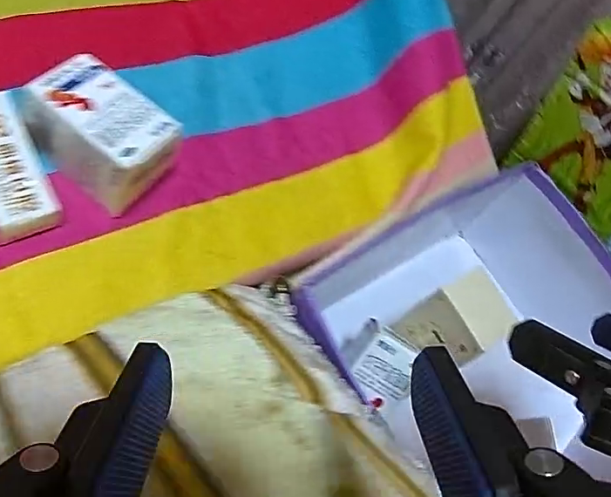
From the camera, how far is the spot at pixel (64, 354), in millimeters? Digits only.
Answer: 179
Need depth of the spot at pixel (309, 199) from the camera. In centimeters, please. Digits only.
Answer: 31.0
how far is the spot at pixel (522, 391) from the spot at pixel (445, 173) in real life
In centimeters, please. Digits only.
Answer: 22.6
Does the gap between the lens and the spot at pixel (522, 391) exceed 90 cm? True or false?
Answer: False.
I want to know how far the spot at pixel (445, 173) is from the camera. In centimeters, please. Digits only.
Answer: 36.7
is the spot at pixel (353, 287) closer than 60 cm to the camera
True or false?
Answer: True.
